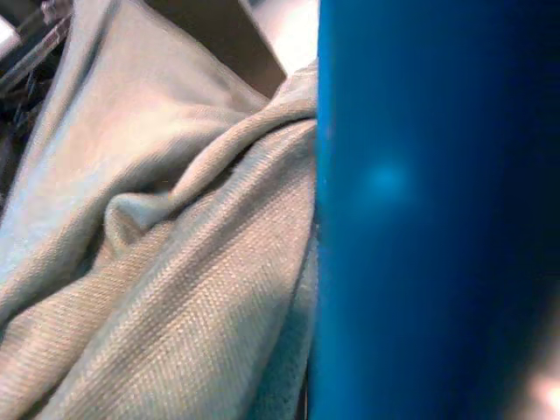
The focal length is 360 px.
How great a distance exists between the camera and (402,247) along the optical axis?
0.07 m

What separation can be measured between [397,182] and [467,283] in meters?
0.03

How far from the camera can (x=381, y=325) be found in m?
0.08

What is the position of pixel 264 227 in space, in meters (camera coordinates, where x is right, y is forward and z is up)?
(-0.003, 0.073, -0.005)

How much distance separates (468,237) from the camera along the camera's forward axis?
76mm

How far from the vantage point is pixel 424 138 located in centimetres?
7.3

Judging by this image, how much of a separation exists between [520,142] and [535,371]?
5.0cm

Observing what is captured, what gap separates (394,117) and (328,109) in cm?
1.4

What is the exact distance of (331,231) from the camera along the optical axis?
0.08 meters

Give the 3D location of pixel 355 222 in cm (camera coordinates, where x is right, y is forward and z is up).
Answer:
(1.6, 7.5, -0.4)

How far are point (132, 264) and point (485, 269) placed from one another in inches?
2.90

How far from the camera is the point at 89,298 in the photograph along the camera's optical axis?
0.06 m

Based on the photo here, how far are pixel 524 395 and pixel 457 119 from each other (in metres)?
0.06

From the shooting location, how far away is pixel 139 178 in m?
0.08

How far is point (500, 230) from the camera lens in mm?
75

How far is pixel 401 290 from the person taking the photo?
75 millimetres

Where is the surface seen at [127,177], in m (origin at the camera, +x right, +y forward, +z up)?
(-0.033, 0.076, 0.006)
